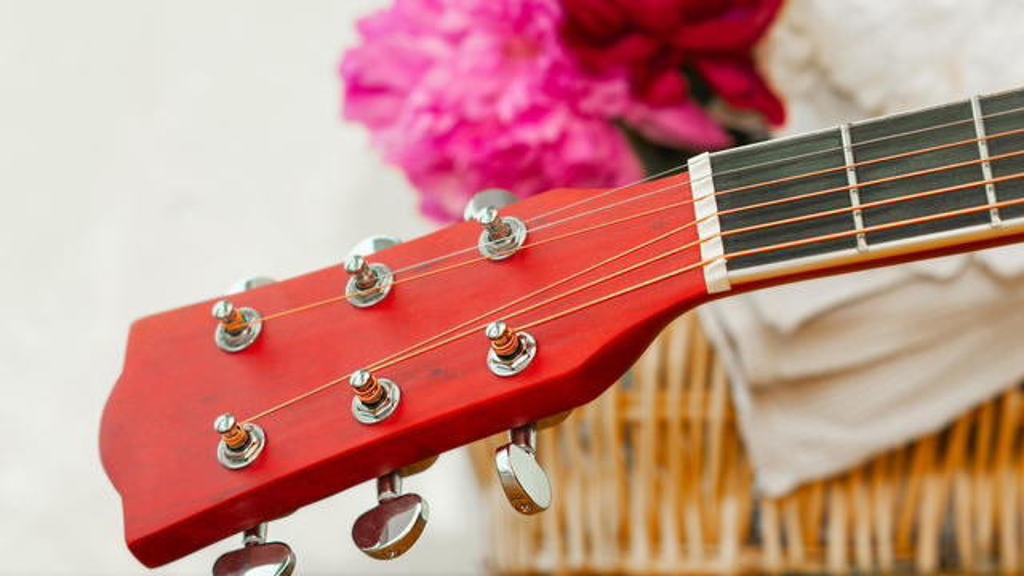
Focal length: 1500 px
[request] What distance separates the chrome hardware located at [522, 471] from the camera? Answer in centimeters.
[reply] 41.5
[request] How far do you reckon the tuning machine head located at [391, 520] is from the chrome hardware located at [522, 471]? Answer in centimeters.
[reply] 4.3
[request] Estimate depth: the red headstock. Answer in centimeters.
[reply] 45.3
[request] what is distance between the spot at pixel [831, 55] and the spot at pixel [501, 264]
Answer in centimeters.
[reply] 20.3
